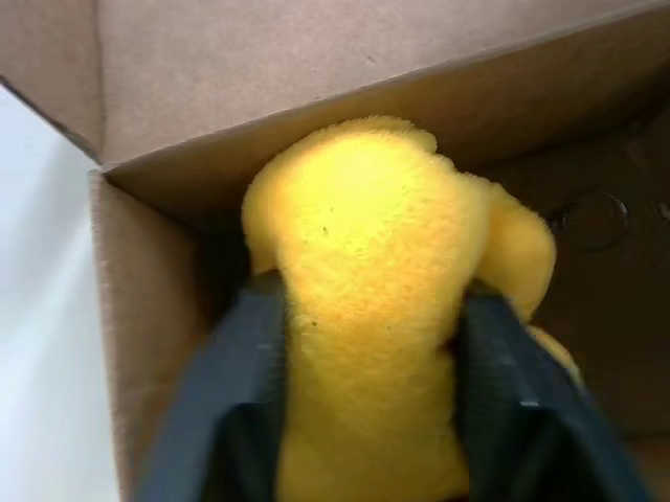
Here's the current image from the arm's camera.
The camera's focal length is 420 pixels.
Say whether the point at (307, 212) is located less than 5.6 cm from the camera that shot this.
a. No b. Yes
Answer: a. No
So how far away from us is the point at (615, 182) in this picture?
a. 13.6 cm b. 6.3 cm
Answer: a. 13.6 cm
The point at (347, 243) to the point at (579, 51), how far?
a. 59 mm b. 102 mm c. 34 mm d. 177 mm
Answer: a. 59 mm
